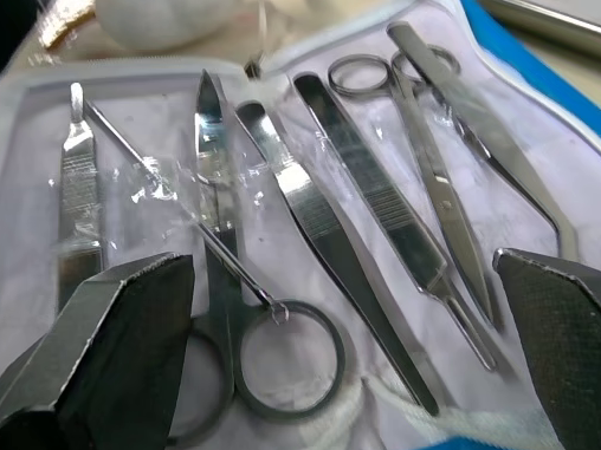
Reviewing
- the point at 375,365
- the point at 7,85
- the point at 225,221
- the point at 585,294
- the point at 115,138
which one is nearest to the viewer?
the point at 585,294

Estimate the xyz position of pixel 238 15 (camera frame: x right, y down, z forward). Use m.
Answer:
(-0.030, -0.102, 0.227)

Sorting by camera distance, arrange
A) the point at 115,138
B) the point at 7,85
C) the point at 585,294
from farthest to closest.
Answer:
the point at 7,85
the point at 115,138
the point at 585,294

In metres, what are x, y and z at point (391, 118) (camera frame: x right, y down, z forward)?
(0.028, -0.033, 0.147)

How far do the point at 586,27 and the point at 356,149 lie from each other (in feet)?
0.33

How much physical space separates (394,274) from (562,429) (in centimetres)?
4.4

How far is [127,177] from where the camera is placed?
13.8cm

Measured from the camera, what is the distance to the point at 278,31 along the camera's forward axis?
209 millimetres

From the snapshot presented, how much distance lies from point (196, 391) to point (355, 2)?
0.20 meters

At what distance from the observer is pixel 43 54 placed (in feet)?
0.72

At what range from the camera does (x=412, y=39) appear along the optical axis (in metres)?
0.18

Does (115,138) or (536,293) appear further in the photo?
(115,138)

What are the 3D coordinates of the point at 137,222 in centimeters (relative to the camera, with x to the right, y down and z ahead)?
(-4.4, -0.1, 12.6)

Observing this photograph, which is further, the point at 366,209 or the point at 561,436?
the point at 366,209

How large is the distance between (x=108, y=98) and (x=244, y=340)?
0.11m

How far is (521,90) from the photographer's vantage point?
149mm

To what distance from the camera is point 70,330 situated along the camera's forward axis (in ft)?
0.20

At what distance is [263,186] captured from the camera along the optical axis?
0.13 meters

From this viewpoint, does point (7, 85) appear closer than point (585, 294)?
No

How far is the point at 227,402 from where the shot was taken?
0.09 meters

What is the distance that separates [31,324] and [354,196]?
8.4 centimetres

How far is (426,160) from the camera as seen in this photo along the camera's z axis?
13.2cm
